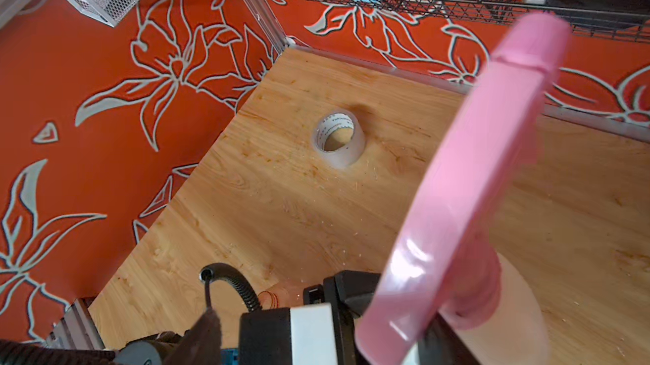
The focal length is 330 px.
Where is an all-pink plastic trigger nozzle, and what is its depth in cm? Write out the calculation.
Location: (441, 275)
Endpoints: (414, 344), (559, 18)
Size in the image = sqrt((559 - 414)^2 + (344 - 18)^2) = 357 px
Real size: about 7.9 cm
Depth = focal length * real size / size in the image = 330 * 7.9 / 357 = 7.3 cm
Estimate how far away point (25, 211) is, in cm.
60.7
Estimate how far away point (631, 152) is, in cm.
44.1
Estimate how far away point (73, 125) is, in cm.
62.4
